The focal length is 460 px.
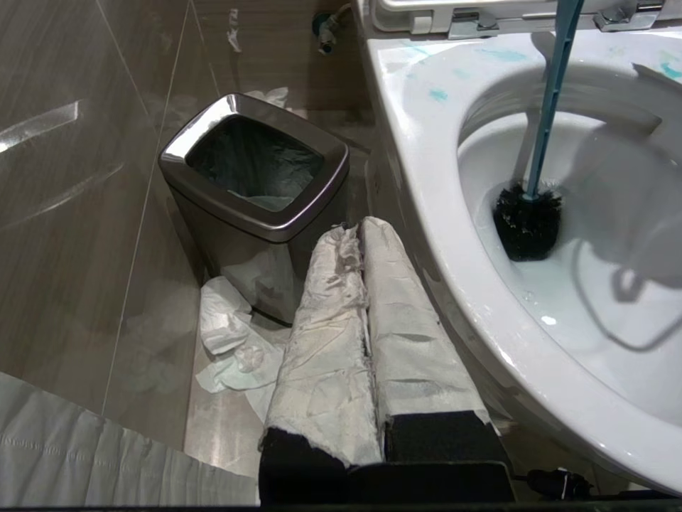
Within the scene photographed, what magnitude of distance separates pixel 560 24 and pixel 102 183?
499 millimetres

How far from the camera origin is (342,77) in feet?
3.48

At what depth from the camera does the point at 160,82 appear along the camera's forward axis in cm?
65.9

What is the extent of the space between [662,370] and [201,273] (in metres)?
0.68

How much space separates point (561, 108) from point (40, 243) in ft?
1.88

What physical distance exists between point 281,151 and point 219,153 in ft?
0.30

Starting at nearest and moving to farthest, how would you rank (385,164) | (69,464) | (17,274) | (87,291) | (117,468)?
(69,464)
(117,468)
(17,274)
(87,291)
(385,164)

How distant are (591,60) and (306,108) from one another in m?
0.70

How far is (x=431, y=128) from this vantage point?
0.47 m

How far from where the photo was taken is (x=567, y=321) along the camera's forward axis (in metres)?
0.54

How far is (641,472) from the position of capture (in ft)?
1.02

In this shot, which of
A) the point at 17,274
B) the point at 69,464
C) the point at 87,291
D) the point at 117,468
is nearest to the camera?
the point at 69,464

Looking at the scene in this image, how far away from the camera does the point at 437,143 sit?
0.46m

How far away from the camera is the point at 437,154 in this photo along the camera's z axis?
44.8 centimetres

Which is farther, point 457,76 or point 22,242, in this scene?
point 457,76

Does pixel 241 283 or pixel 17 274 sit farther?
pixel 241 283

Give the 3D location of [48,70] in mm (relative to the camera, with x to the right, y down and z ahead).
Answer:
(-252, -160, 389)

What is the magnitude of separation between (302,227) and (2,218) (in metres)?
0.31

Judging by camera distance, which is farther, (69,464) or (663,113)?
(663,113)

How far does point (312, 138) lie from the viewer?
25.01 inches

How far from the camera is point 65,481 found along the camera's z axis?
8.87 inches

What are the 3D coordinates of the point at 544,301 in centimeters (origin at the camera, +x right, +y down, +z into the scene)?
(23.9, 5.3, 56.3)

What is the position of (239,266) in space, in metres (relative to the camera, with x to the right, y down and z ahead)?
(-0.152, 0.014, 0.690)
